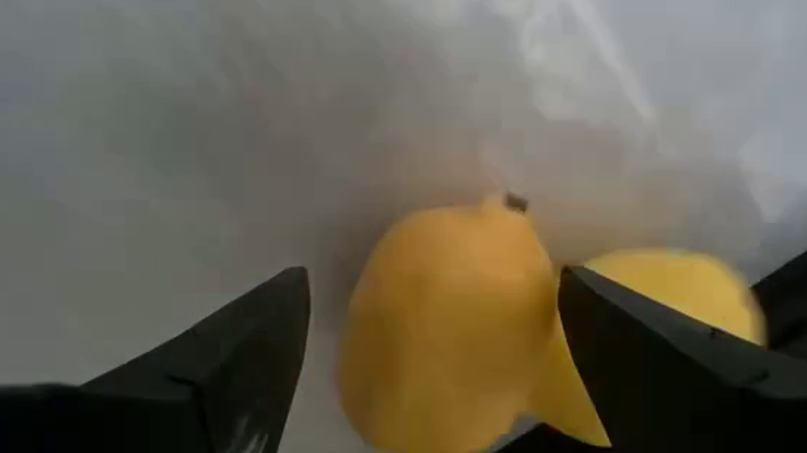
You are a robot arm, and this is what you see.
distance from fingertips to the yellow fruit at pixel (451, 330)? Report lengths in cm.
Approximately 1 cm

